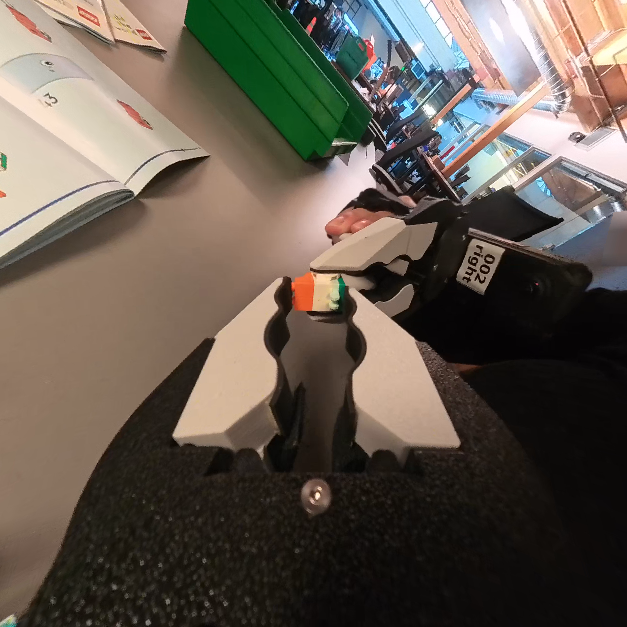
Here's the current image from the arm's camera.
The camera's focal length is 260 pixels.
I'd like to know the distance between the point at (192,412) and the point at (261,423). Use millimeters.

I'd say 18 millimeters.

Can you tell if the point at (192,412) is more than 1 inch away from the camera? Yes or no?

Yes.

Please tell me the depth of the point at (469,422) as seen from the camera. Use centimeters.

Its depth is about 6.7 centimeters.

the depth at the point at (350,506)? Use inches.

I'd estimate 1.9 inches.

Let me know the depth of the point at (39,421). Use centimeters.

About 10.1 centimeters from the camera.

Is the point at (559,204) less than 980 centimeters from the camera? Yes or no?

Yes.

